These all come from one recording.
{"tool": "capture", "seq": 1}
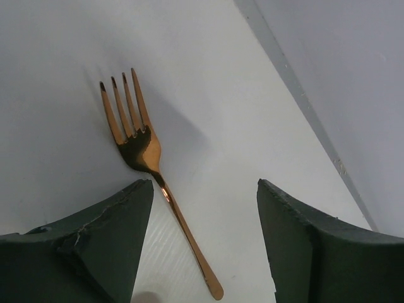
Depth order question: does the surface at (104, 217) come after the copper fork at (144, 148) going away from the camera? No.
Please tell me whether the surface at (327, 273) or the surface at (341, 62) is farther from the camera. surface at (341, 62)
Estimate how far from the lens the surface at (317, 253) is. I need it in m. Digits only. 0.068
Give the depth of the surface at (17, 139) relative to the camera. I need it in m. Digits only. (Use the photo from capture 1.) 0.107
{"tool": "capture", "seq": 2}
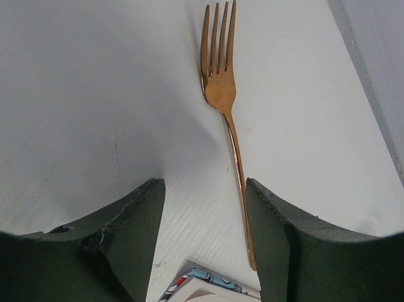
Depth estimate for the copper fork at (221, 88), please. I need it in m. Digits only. 0.155
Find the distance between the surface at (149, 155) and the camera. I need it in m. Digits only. 0.145
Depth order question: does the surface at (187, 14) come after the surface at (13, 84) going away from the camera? Yes.
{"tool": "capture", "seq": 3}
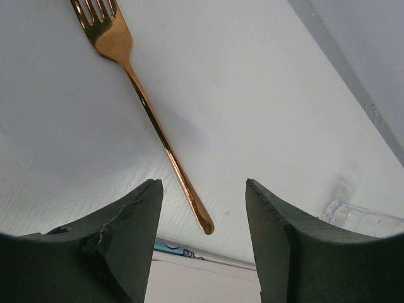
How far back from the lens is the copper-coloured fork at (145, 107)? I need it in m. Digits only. 0.163
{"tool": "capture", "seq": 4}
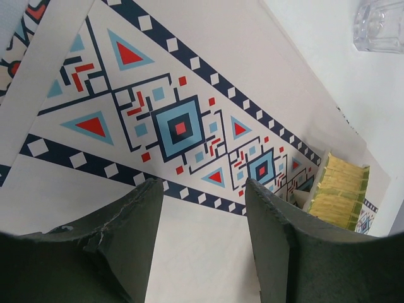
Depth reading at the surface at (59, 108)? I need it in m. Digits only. 0.113
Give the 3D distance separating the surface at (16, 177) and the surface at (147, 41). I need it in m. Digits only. 0.091
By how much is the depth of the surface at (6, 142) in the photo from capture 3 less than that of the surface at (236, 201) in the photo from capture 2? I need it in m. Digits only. 0.061
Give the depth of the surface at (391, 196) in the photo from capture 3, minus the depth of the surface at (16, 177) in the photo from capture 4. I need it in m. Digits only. 0.293
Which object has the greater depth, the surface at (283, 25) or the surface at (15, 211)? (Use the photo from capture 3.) surface at (283, 25)
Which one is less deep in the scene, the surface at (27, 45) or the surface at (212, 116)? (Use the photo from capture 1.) surface at (27, 45)
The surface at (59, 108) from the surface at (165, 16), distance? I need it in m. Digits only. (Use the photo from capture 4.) 0.073
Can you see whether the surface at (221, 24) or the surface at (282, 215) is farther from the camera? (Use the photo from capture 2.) surface at (221, 24)
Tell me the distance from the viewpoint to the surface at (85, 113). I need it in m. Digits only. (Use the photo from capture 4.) 0.121
